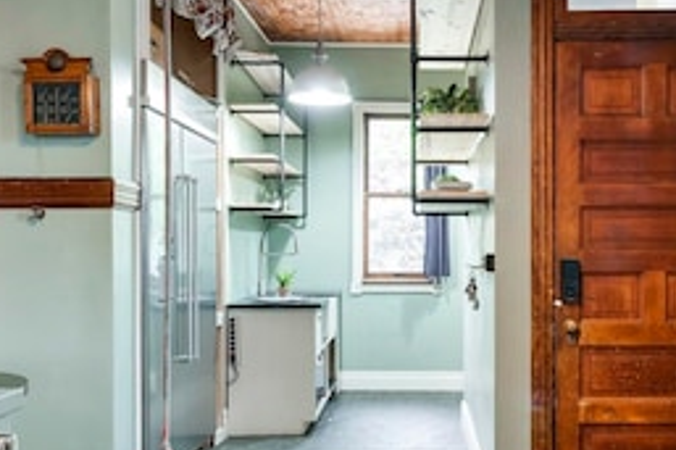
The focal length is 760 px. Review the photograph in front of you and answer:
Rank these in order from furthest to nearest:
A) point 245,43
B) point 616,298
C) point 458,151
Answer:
point 245,43 > point 458,151 > point 616,298

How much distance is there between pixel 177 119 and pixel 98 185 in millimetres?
878

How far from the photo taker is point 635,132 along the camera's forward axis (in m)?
2.95

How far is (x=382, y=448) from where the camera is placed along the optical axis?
438 centimetres

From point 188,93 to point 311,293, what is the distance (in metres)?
2.50

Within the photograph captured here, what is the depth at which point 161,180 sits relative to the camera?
367 cm

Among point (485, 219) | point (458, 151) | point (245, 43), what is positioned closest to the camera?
point (485, 219)

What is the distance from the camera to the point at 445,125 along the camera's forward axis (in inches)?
139

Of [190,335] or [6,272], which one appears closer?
[6,272]

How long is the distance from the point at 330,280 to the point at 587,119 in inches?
141

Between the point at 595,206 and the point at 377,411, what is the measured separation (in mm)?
2883

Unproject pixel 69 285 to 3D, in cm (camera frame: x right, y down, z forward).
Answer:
(-105, 25, 317)

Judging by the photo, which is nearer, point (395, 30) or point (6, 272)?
point (6, 272)

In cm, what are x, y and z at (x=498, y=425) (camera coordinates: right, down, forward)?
(66, 81, 301)

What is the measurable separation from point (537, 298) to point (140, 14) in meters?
2.11

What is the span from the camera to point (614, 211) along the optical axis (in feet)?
9.70

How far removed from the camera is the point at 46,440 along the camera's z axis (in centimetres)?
318

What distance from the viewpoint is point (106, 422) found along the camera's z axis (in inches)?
124

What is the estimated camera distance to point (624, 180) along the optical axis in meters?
2.95

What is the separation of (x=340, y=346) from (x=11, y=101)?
3.59m

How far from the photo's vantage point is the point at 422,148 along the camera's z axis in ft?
15.3

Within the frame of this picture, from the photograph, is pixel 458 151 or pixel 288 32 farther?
pixel 288 32

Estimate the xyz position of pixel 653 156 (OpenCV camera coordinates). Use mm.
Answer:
(1281, -275, 2940)
